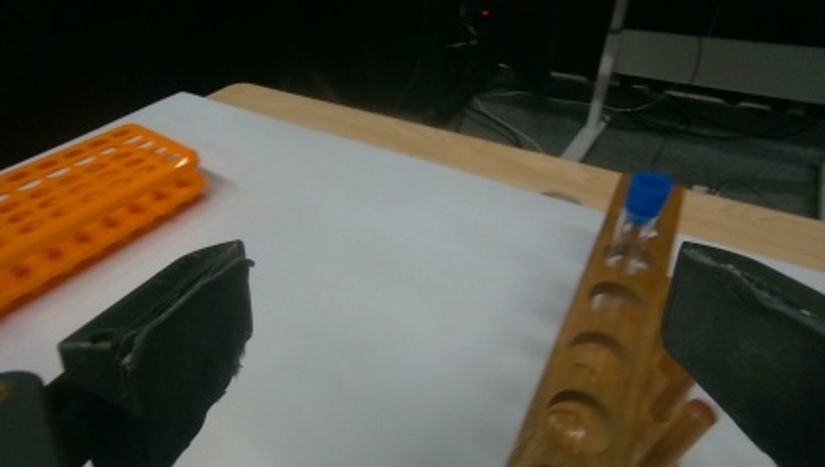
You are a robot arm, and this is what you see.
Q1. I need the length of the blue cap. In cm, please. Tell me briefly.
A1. Probably 2.2 centimetres.

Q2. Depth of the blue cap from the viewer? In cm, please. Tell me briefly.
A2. Somewhere near 17.8 centimetres.

